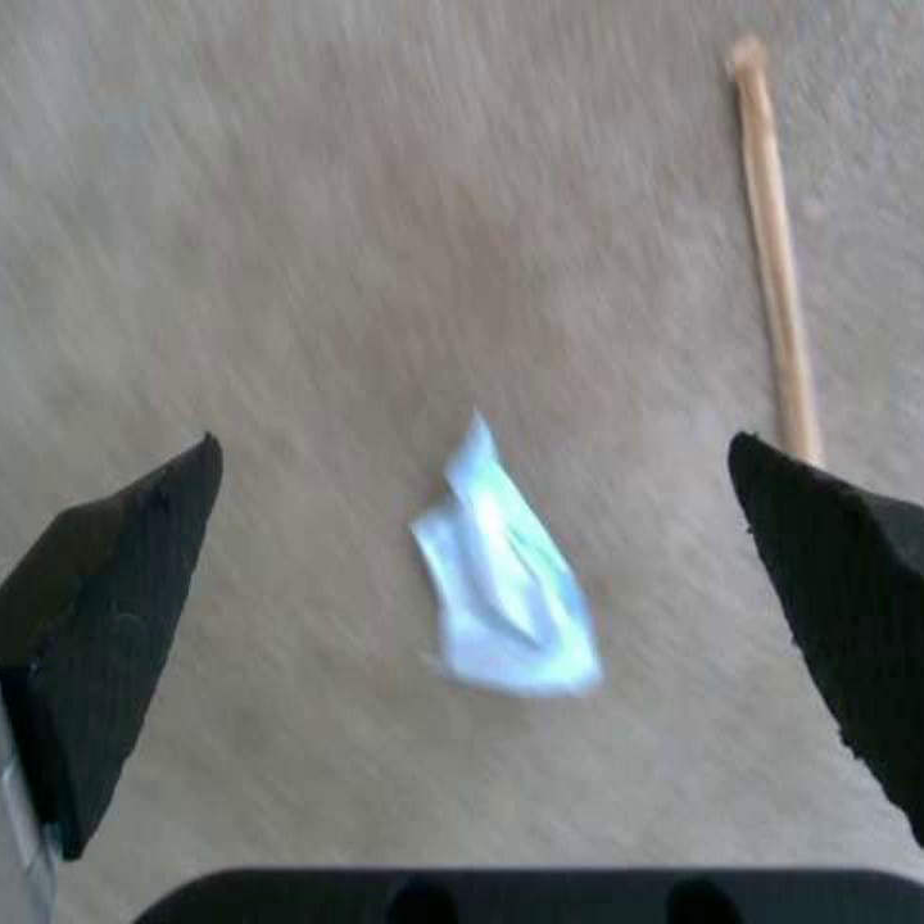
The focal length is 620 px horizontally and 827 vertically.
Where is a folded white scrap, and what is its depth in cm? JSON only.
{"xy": [506, 598], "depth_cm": 31.6}
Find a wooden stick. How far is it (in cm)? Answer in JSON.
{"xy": [778, 257], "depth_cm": 33.3}
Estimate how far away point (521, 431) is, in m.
0.32
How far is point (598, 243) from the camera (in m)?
0.33
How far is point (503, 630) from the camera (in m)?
0.32
